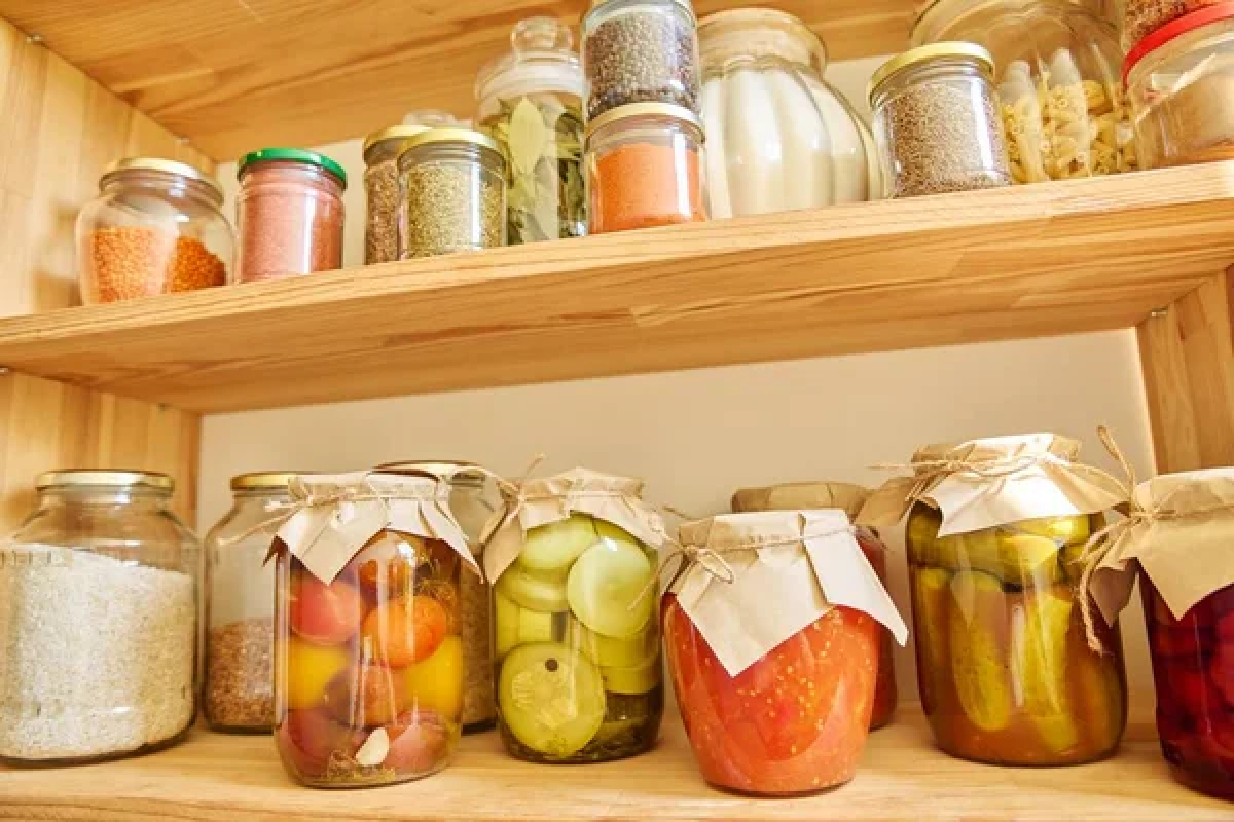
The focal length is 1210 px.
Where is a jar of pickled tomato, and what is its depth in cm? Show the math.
Position in the image: (369, 629)
Edge pixels: (360, 786), (373, 477)
Apparent size = sqrt((373 - 360)^2 + (786 - 477)^2) = 309 px
True size ≈ 16.3 cm
Distance = focal length * true size / apparent size = 1210 * 16.3 / 309 = 63.8 cm
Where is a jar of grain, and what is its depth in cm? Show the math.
Position in the image: (472, 586)
Edge pixels: (461, 463), (484, 730)
Apparent size = sqrt((484 - 461)^2 + (730 - 463)^2) = 268 px
True size ≈ 16.6 cm
Distance = focal length * true size / apparent size = 1210 * 16.6 / 268 = 74.9 cm
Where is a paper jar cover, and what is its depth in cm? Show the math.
Position in the image: (996, 483)
Edge pixels: (870, 496), (1113, 477)
Apparent size = sqrt((1113 - 870)^2 + (496 - 477)^2) = 244 px
True size ≈ 12.5 cm
Distance = focal length * true size / apparent size = 1210 * 12.5 / 244 = 62.0 cm
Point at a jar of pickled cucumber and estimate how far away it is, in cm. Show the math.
Position in the image: (1010, 603)
Edge pixels: (977, 442), (1039, 763)
Apparent size = sqrt((1039 - 977)^2 + (763 - 442)^2) = 327 px
True size ≈ 16.6 cm
Distance = focal length * true size / apparent size = 1210 * 16.6 / 327 = 61.4 cm
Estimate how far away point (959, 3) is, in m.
0.71
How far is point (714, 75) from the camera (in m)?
0.75
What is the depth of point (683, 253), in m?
0.62
